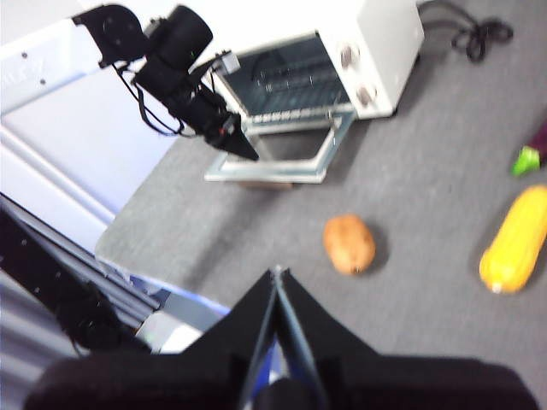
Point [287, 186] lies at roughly 69.8 cm from the camera.
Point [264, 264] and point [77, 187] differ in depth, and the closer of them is point [264, 264].
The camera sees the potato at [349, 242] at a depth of 48.9 cm.
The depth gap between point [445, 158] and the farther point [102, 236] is 37.8 cm.
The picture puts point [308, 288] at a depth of 54.6 cm.
